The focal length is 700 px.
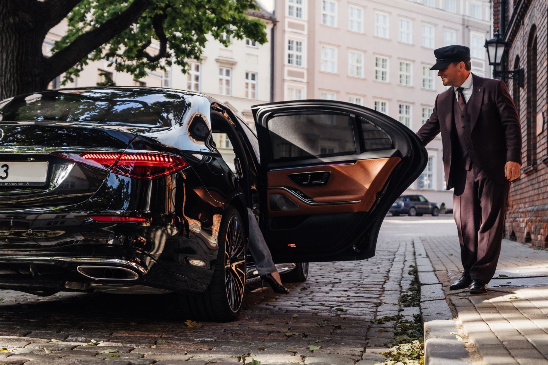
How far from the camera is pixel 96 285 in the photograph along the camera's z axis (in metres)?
4.26

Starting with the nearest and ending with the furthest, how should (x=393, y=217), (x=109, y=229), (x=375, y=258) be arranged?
1. (x=109, y=229)
2. (x=375, y=258)
3. (x=393, y=217)

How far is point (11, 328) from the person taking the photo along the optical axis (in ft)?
15.5

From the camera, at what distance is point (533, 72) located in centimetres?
1479

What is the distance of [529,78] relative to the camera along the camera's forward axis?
589 inches

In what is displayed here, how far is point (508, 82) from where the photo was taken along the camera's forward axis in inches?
726

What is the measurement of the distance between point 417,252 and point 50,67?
6467 millimetres

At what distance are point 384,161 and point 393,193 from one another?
28 centimetres

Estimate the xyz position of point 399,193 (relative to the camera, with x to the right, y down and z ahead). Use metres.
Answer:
(1.04, 0.09, 5.76)

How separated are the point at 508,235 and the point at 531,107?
328cm

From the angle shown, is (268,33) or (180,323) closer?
(180,323)

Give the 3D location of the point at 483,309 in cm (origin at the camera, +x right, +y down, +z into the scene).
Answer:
(142, 86, 473)

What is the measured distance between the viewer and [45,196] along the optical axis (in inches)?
163

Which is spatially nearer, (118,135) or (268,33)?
(118,135)

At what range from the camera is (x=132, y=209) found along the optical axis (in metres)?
4.14

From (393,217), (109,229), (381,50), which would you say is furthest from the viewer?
(381,50)

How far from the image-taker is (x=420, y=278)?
7027mm

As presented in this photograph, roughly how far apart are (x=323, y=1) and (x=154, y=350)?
5077cm

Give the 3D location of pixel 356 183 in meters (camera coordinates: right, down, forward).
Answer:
(0.68, 0.00, 5.73)

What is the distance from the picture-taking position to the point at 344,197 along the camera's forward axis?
575cm

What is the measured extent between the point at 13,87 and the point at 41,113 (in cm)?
542

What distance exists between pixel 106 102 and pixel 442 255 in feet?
22.1
